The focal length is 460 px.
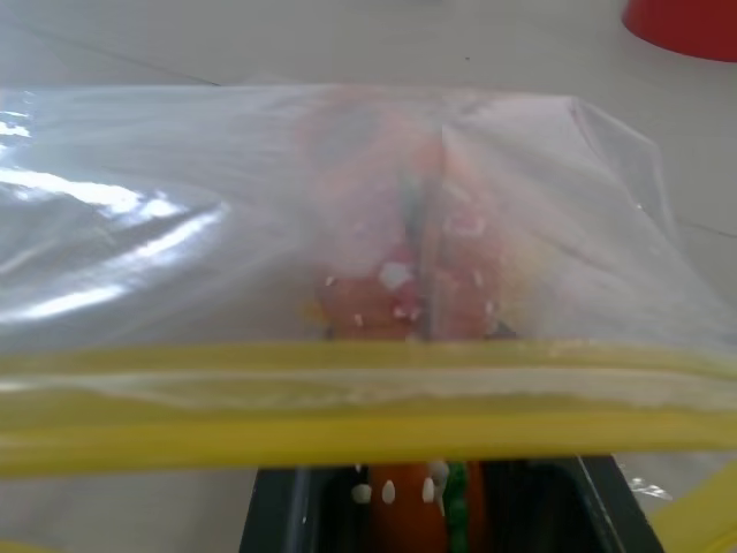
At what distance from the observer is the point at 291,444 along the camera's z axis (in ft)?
0.231

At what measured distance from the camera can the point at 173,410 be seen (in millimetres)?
88

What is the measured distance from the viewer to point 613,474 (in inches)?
2.38

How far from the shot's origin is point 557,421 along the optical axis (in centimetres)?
6.9

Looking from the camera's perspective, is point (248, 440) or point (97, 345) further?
point (97, 345)

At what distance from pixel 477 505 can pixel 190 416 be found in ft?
0.177

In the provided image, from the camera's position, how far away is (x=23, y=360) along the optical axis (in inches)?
4.13

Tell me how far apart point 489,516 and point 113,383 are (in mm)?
77

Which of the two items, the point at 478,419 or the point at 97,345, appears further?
the point at 97,345

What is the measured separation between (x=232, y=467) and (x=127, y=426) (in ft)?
0.079

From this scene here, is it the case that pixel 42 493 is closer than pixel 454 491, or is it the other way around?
pixel 454 491

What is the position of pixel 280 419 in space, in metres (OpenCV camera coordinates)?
(-0.014, 0.025, 0.079)

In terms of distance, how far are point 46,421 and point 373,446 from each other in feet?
0.228

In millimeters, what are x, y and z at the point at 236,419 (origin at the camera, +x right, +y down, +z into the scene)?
(-23, 26, 82)

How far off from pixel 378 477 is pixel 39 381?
0.077m

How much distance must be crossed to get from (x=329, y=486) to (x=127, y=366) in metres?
0.060

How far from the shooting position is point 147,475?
90 millimetres

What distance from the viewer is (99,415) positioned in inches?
3.55

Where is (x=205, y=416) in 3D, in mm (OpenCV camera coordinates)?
(-30, 26, 85)

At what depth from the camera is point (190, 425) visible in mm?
85

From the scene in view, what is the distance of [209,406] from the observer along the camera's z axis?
0.285ft
